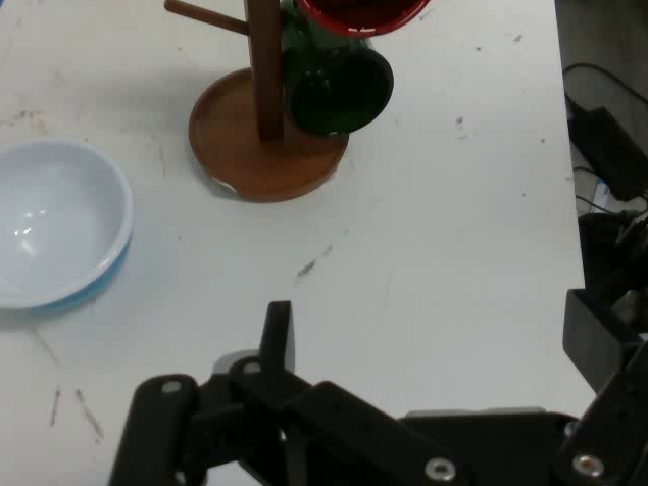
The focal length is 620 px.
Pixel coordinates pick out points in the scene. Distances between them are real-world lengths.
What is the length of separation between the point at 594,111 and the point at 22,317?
3.863 feet

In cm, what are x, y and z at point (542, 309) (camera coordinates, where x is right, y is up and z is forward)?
(18.4, -5.7, 52.4)

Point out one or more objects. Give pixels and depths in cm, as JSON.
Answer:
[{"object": "bare peg", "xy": [205, 18], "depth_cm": 43.5}]

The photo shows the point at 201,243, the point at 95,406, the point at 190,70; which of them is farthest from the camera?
the point at 190,70

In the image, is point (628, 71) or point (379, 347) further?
point (628, 71)

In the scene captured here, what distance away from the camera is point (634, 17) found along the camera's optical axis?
145.5 centimetres

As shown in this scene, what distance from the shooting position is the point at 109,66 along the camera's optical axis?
0.612m

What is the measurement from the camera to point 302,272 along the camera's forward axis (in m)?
0.528

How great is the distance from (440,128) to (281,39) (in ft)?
0.671

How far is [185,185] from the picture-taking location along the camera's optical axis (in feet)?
1.825

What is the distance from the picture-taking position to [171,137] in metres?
0.578

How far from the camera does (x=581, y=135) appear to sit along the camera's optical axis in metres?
1.258

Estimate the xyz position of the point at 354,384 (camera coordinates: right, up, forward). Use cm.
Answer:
(2.4, -11.2, 48.8)

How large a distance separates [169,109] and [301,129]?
0.160 metres

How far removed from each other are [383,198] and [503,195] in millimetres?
111

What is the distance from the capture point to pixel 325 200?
0.560m

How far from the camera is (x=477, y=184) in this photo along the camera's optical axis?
57.5 cm
